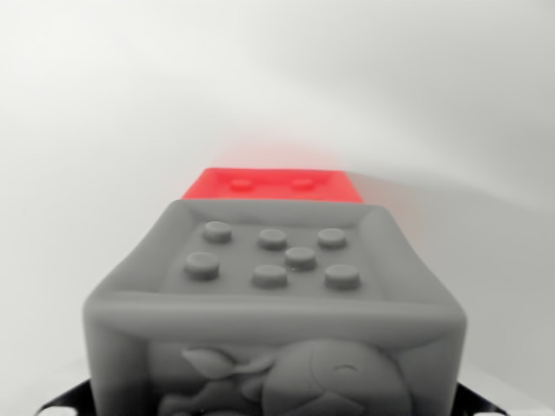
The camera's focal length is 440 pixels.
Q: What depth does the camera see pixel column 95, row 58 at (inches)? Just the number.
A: 6.2
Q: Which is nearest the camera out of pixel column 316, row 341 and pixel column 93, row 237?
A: pixel column 316, row 341
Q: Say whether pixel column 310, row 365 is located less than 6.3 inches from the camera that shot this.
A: Yes.
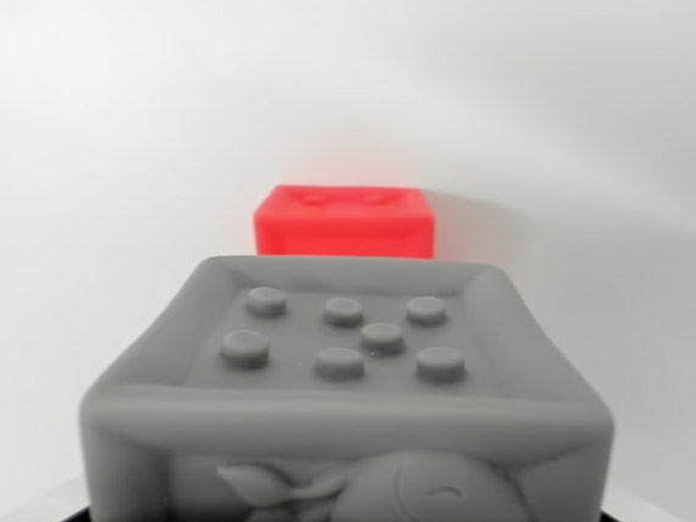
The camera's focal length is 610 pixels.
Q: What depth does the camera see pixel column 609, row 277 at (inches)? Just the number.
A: 9.3
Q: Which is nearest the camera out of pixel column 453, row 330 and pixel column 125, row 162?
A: pixel column 453, row 330
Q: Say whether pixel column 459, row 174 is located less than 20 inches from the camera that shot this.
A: Yes.
